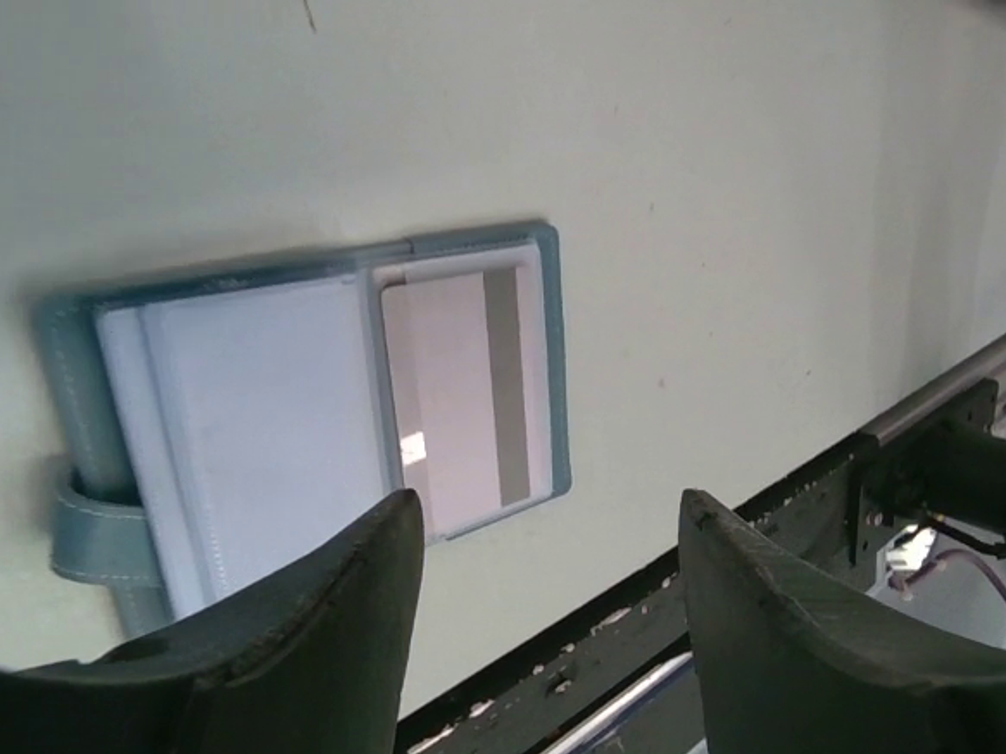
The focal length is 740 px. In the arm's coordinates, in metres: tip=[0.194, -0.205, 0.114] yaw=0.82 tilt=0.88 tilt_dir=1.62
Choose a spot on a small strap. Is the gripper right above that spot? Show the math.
Small strap: pixel (102, 556)
Where the gripper would land: (339, 404)
Offset right in the image ≈ -0.067 m
Offset up in the image ≈ -0.026 m
Image right, in the arm's axes = (cos(yaw), sin(yaw)) = (cos(0.82), sin(0.82)) = (0.682, 0.731)
Image up, in the arm's axes = (-sin(yaw), cos(yaw)) = (-0.731, 0.682)
Move = offset right * image right + offset up * image up = -0.067 * (0.682, 0.731) + (-0.026) * (-0.731, 0.682) = (-0.027, -0.067) m
Goal = tip + move = (0.194, -0.205) + (-0.027, -0.067) = (0.167, -0.272) m
Distance to move = sqrt((-0.027)^2 + (-0.067)^2) = 0.072 m
Lined up (within 0.02 m)? 0.072 >= 0.02, so no
